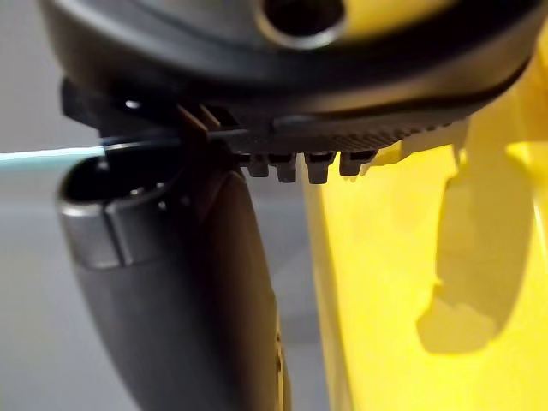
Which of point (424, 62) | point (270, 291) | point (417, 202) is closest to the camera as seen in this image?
point (424, 62)

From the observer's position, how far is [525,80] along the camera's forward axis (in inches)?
2.94

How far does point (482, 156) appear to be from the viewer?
93 millimetres

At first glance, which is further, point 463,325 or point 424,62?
point 463,325

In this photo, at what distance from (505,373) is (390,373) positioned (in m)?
0.093

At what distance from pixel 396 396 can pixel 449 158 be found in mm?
157

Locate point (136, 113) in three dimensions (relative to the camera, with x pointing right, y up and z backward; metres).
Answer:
(-0.028, 0.019, -0.050)

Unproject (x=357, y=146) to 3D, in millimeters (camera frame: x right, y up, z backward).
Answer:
(25, 20, -81)

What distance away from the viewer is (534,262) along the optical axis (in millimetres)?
81

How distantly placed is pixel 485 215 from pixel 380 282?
91 mm

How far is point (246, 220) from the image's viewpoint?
0.074 meters

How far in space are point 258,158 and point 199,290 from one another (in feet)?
0.261

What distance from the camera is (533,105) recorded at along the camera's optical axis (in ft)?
0.246

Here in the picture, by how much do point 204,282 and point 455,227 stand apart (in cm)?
10.8

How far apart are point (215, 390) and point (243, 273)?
0.085 ft

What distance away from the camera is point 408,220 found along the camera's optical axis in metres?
0.141

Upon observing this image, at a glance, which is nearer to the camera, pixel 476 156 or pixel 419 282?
pixel 476 156

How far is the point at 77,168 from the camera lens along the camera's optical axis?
0.045 m

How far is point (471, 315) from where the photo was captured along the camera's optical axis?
0.351ft

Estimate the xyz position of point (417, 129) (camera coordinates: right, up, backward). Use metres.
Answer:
(0.036, 0.021, -0.066)

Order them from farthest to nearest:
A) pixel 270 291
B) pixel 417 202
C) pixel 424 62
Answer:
pixel 417 202, pixel 270 291, pixel 424 62

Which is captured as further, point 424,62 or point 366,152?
point 366,152

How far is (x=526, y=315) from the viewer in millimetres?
85
